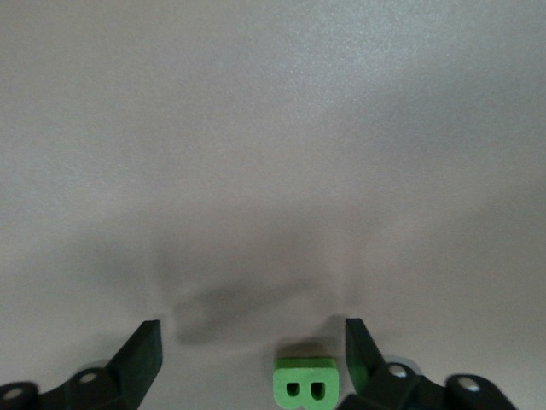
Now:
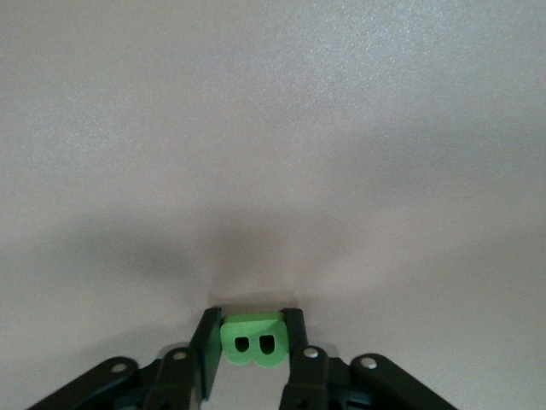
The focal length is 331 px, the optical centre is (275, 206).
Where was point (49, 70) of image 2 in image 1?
[13, 231]
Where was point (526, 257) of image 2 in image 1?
[488, 333]
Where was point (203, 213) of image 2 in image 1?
[173, 335]
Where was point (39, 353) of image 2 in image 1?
out of view
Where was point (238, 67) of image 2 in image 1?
[181, 203]
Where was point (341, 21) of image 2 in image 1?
[269, 148]
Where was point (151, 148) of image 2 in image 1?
[115, 285]
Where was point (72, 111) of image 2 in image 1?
[39, 263]
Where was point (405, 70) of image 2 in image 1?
[338, 182]
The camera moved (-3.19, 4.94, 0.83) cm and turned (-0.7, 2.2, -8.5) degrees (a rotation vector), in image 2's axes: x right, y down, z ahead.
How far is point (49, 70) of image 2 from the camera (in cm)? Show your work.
Match in image 1: (13, 231)
Lens distortion: small
With the camera's turn undone = (13, 231) rotated by (0.7, -2.2, 8.5) degrees = (-9, 186)
Parallax in y = 186 − 70 = 116 px
Pixels from centre = 186 − 206 = -20 px
Depth = (focal length × move down − pixels from centre × move ahead) ÷ parallax = (331 × 4.94 − (-20) × 0.83) ÷ 116 = (1635.14 − (-16.6)) ÷ 116 = 1651.74 ÷ 116 = 14.2 cm
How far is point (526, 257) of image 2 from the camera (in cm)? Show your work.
Match in image 1: (488, 333)
Lens distortion: small
With the camera's turn undone = (488, 333) rotated by (0.7, -2.2, 8.5) degrees = (449, 354)
Parallax in y = 354 − 257 = 97 px
Pixels from centre = 354 − 206 = 148 px
Depth = (focal length × move down − pixels from centre × move ahead) ÷ parallax = (331 × 4.94 − 148 × 0.83) ÷ 97 = (1635.14 − 122.84) ÷ 97 = 1512.3 ÷ 97 = 15.6 cm
